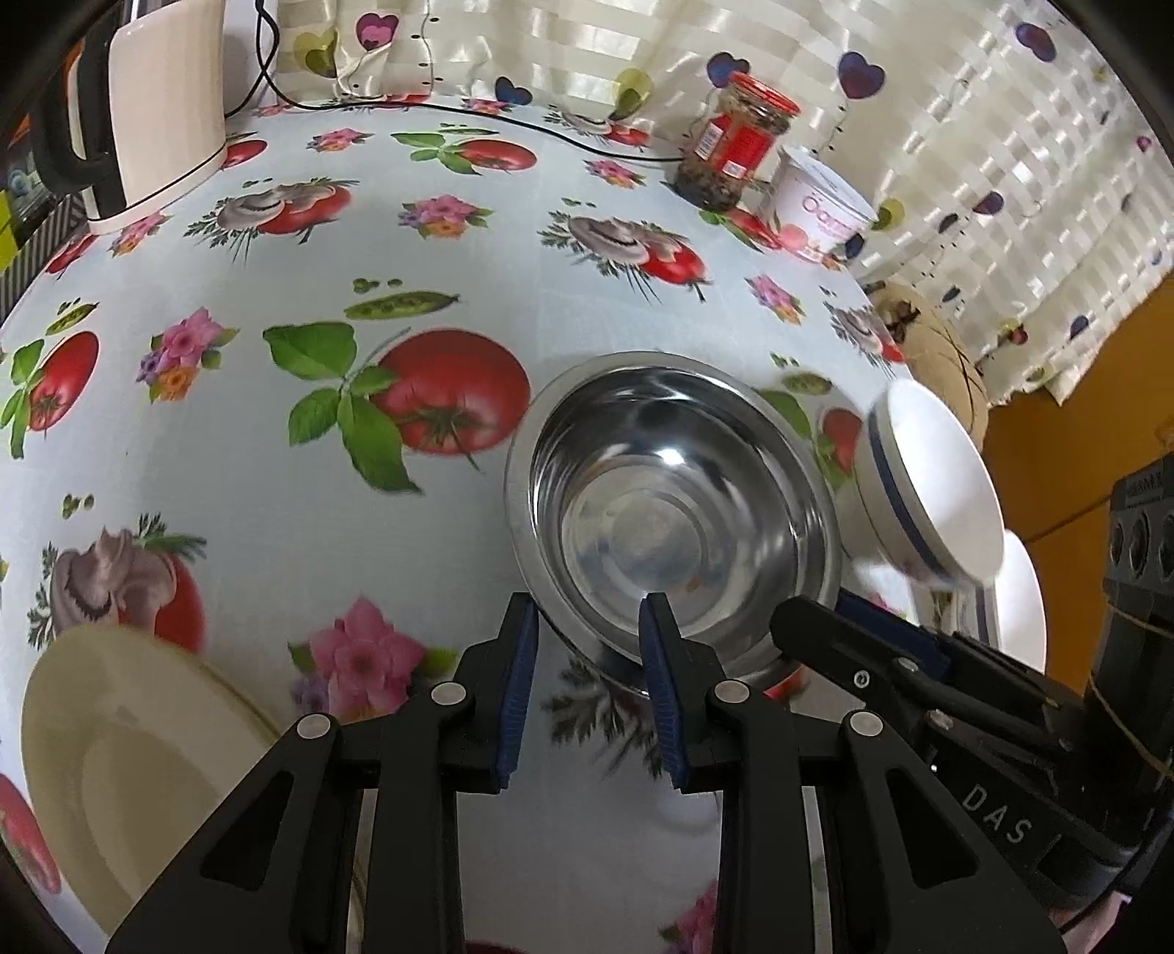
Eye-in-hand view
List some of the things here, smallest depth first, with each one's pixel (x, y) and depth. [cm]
- white bowl: [941, 500], 20.2 cm
- glass jar: [714, 172], 30.4 cm
- white plastic cup: [812, 210], 31.3 cm

